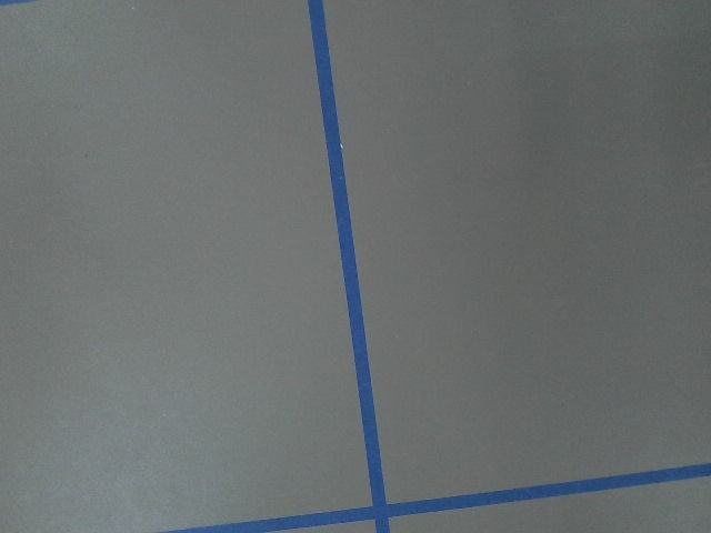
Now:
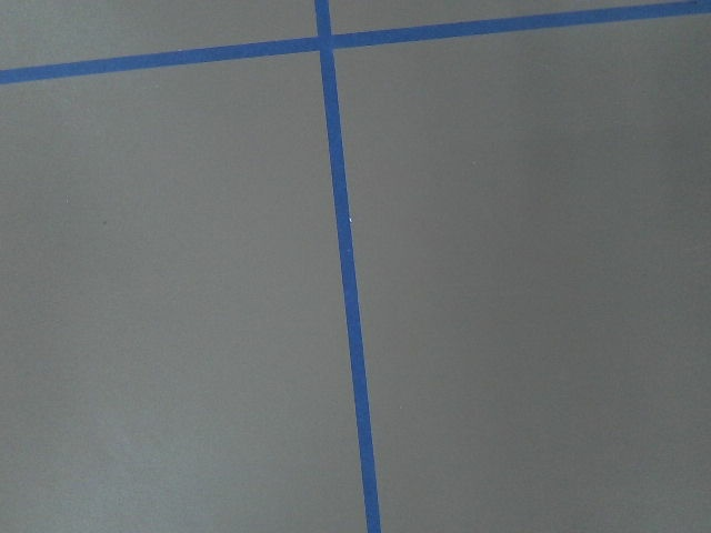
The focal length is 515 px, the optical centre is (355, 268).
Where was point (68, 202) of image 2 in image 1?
[47, 135]
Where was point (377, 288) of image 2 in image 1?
[370, 216]
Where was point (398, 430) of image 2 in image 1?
[395, 360]
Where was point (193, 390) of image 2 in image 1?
[187, 325]
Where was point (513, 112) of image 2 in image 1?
[509, 26]
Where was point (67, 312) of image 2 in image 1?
[53, 249]
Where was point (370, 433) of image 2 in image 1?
[367, 364]
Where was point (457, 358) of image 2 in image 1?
[453, 285]
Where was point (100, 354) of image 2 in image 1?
[90, 292]
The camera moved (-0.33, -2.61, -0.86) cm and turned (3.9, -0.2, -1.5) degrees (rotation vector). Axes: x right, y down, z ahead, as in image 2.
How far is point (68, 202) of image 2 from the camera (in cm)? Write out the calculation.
Same point in image 1: (47, 135)
Lens distortion: small
With the camera's turn undone = (47, 135) rotated by (-3.9, 0.2, 1.5) degrees = (57, 164)
Shift in y = 164 - 202 = -38 px
Pixels from centre = 164 - 268 = -104 px
Depth = (focal length * move down - pixels from centre * move ahead) / shift = (515 * (-2.61) - (-104) * (-0.86)) / (-38) = (-1344.15 - 89.44) / (-38) = -1433.59 / (-38) = 37.7 cm
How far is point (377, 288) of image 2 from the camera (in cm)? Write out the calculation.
Same point in image 1: (370, 216)
Lens distortion: small
With the camera's turn undone = (370, 216) rotated by (-3.9, 0.2, 1.5) degrees = (373, 252)
Shift in y = 252 - 288 = -36 px
Pixels from centre = 252 - 268 = -16 px
Depth = (focal length * move down - pixels from centre * move ahead) / shift = (515 * (-2.61) - (-16) * (-0.86)) / (-36) = (-1344.15 - 13.76) / (-36) = -1357.91 / (-36) = 37.7 cm
